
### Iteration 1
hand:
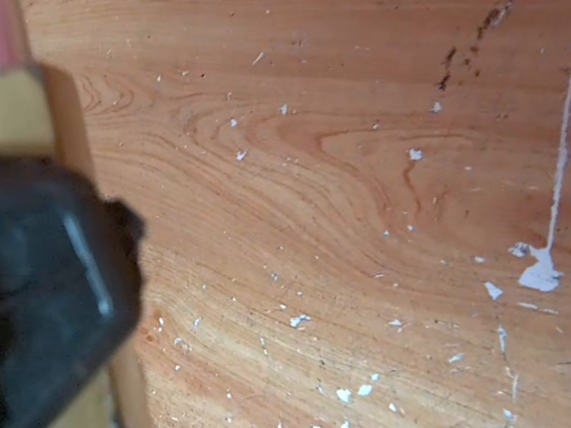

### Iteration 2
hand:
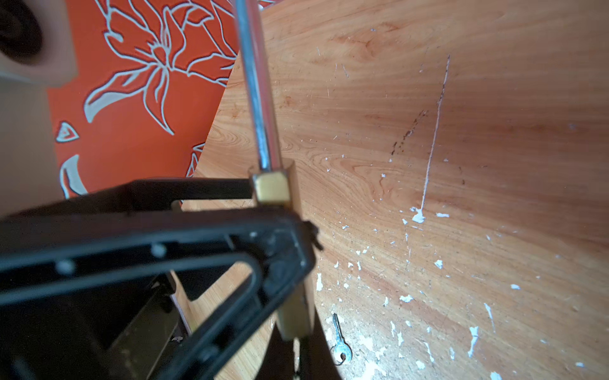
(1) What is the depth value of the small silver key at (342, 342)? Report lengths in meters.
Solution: Around 0.238 m.
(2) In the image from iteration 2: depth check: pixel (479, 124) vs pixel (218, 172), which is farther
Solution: Pixel (218, 172).
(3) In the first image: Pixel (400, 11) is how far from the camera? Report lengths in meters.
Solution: Around 0.266 m.
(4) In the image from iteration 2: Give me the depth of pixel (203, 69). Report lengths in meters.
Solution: Around 0.607 m.
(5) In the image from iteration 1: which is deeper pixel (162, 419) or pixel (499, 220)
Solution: Pixel (162, 419).
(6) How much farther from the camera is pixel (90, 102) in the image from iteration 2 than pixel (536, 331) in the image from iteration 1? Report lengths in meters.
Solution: 0.257 m.
